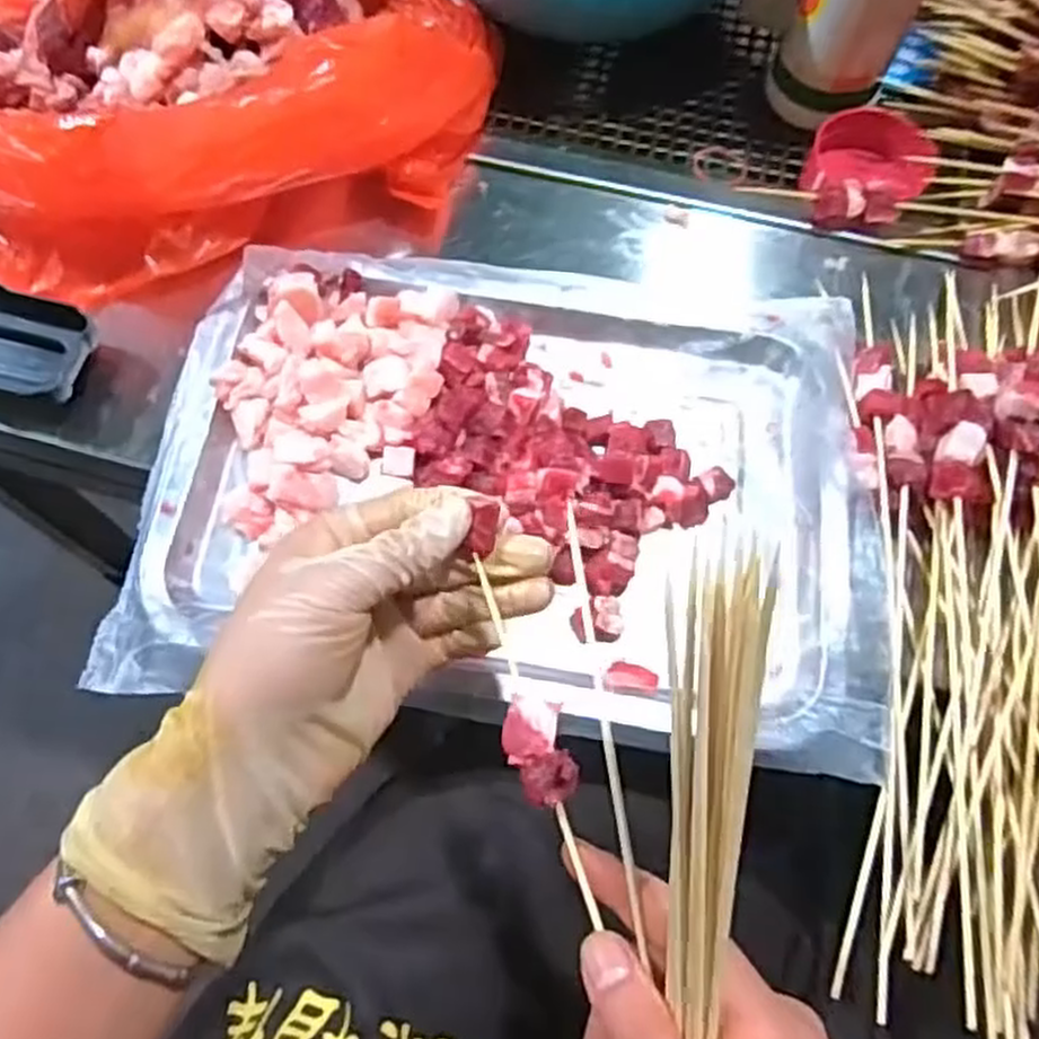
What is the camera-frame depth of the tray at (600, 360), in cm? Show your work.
Edge pixels: (141, 502), (887, 589)
Real size parallel to the image plane ~ 35.1 cm
Size in pixels = sqrt((887 - 141)**2 + (589 - 502)**2) = 751 px
Focal length ~ 860 px
Depth = focal length * real size / size in pixels = 860 * 35.1 / 751 = 40.2 cm
